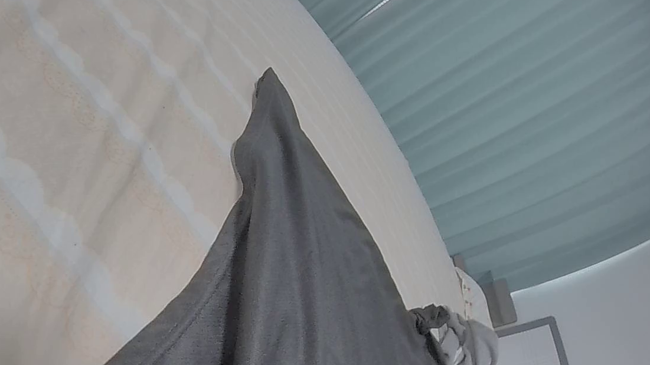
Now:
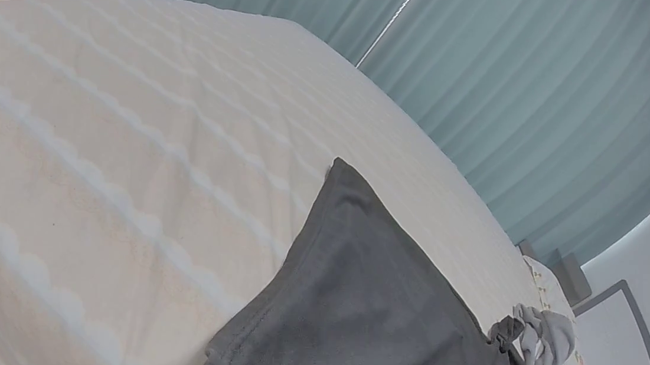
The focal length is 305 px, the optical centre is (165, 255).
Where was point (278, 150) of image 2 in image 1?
[183, 42]
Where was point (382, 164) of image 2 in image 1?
[324, 115]
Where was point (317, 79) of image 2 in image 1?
[278, 20]
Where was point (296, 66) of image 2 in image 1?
[257, 1]
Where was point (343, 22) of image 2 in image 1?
out of view
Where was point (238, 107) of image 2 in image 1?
out of view
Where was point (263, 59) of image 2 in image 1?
out of view
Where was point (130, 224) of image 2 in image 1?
out of view
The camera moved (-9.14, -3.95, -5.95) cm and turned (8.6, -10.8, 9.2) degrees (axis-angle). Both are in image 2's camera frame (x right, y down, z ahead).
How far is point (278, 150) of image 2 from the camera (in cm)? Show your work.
In image 1: (183, 42)
Lens distortion: too large to triangulate
Depth by eye ≈ 31.8 cm
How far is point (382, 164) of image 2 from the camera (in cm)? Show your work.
In image 1: (324, 115)
Lens distortion: too large to triangulate
Depth by eye ≈ 45.1 cm
